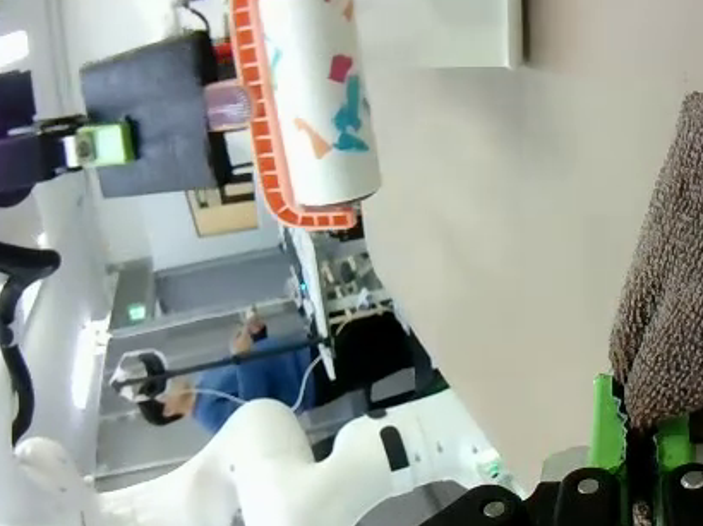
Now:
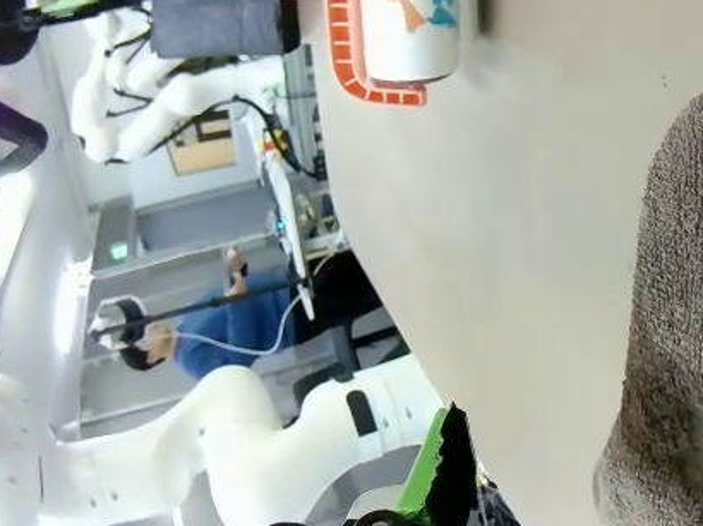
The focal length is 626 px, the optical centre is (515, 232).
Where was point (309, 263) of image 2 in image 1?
[330, 324]
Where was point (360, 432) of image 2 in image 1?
[393, 467]
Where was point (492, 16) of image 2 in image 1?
[535, 44]
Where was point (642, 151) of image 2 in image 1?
[670, 140]
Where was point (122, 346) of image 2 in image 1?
[143, 399]
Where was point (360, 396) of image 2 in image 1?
[393, 432]
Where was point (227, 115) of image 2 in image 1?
[250, 179]
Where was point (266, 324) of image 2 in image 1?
[285, 385]
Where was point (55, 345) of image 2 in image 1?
[72, 403]
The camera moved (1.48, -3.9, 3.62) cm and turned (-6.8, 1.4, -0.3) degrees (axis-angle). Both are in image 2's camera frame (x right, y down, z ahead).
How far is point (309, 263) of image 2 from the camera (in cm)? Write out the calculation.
Same point in image 1: (330, 324)
Lens distortion: too large to triangulate
Depth ≈ 215.5 cm
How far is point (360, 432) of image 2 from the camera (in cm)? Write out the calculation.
Same point in image 1: (393, 467)
Lens distortion: too large to triangulate
Depth ≈ 69.1 cm
